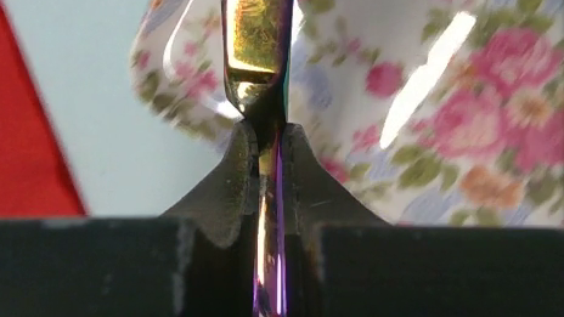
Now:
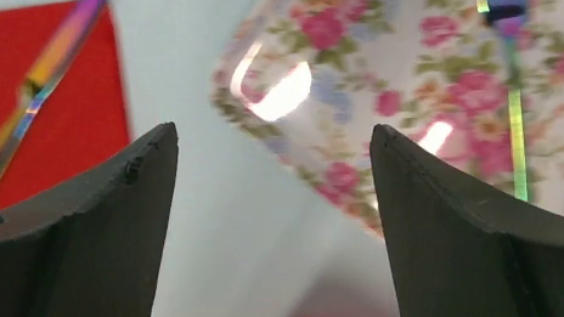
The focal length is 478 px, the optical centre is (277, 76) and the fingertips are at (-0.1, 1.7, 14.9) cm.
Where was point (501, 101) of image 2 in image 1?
[552, 71]
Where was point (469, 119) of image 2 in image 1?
[502, 98]
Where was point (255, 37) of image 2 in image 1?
out of view
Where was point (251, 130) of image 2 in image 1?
[194, 127]
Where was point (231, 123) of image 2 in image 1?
[169, 120]
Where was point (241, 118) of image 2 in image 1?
[180, 111]
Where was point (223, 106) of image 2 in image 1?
[153, 99]
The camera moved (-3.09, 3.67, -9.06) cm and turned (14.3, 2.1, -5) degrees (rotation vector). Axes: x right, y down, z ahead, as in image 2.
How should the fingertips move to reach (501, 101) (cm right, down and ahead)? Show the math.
Same point in image 1: (552, 71)
Lens distortion: small
Without the rotation = (552, 71) rotated by (-14.3, -2.1, 5) degrees = (532, 215)
Shift in y = 215 - 101 = 114 px
Pixels from centre = 215 - 76 = 139 px
Depth = (focal length × move down - pixels from centre × move ahead) / shift = (478 × 3.67 - 139 × (-9.06)) / 114 = (1754.26 - (-1259.34)) / 114 = 3013.6 / 114 = 26.4 cm
Right of the camera = (x - centre x) × depth / focal length = (501 - 277) × 26.4 / 478 = 12.4 cm
Down from the camera = (y - centre y) × depth / focal length = (101 - 76) × 26.4 / 478 = 1.4 cm
From the fingertips = (right, down, depth) - fingertips = (12.4, 1.4, 26.4) - (-0.1, 1.7, 14.9) = (12.5, -0.3, 11.5) cm
Would the fingertips close on that exact spot? no
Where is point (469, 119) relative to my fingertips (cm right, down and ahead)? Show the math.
Same point in image 1: (502, 98)
Lens distortion: small
Without the rotation = (502, 98) rotated by (-14.3, -2.1, 5) degrees = (483, 240)
Shift in y = 240 - 119 = 121 px
Pixels from centre = 240 - 76 = 164 px
Depth = (focal length × move down - pixels from centre × move ahead) / shift = (478 × 3.67 - 164 × (-9.06)) / 121 = (1754.26 - (-1485.84)) / 121 = 3240.1 / 121 = 26.8 cm
Right of the camera = (x - centre x) × depth / focal length = (469 - 277) × 26.8 / 478 = 10.8 cm
Down from the camera = (y - centre y) × depth / focal length = (119 - 76) × 26.8 / 478 = 2.4 cm
From the fingertips = (right, down, depth) - fingertips = (10.8, 2.4, 26.8) - (-0.1, 1.7, 14.9) = (10.9, 0.7, 11.9) cm
Would the fingertips close on that exact spot? no
